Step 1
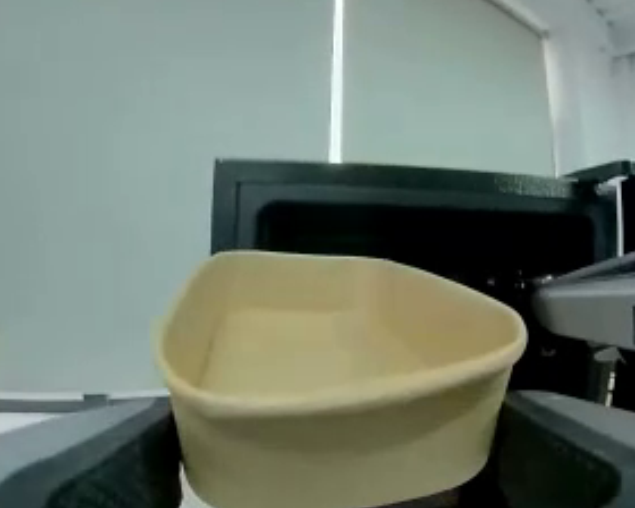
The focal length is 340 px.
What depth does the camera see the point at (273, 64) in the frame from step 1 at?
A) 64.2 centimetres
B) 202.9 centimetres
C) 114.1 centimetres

C) 114.1 centimetres

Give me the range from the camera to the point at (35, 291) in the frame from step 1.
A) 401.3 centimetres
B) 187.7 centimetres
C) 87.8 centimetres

C) 87.8 centimetres

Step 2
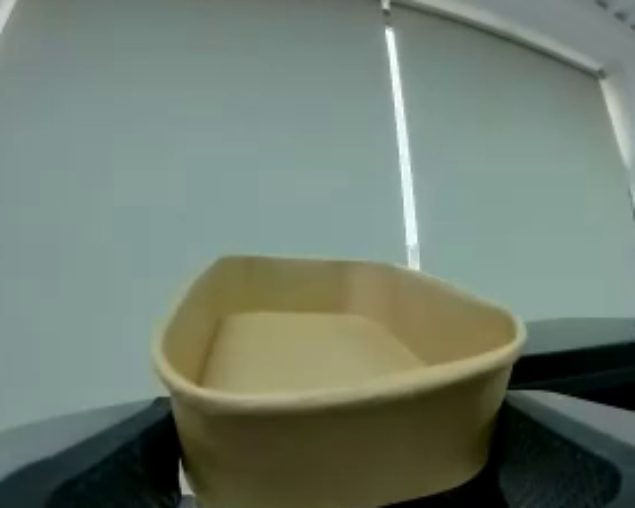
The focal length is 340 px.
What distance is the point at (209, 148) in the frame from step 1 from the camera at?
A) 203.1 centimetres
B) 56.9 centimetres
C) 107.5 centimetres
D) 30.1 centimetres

C) 107.5 centimetres

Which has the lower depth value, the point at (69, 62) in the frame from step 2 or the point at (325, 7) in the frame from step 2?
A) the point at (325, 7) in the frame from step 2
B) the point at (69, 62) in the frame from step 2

B) the point at (69, 62) in the frame from step 2

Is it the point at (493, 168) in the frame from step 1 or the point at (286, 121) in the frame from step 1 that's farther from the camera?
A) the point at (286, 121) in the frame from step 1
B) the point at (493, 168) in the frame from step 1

B) the point at (493, 168) in the frame from step 1

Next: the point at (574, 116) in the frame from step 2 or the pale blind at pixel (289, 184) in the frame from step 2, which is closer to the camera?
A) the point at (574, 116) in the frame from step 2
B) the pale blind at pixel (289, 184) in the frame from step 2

B) the pale blind at pixel (289, 184) in the frame from step 2

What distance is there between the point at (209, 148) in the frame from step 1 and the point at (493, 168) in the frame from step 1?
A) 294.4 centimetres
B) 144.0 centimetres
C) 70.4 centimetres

B) 144.0 centimetres

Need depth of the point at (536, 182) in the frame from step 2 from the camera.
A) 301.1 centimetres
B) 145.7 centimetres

B) 145.7 centimetres

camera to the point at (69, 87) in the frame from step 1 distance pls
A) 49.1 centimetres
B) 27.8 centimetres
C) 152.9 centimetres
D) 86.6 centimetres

D) 86.6 centimetres

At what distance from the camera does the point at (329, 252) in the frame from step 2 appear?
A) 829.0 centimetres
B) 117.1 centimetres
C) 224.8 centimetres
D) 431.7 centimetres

B) 117.1 centimetres

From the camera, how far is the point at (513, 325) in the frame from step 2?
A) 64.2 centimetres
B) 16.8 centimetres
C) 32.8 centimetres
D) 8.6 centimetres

D) 8.6 centimetres

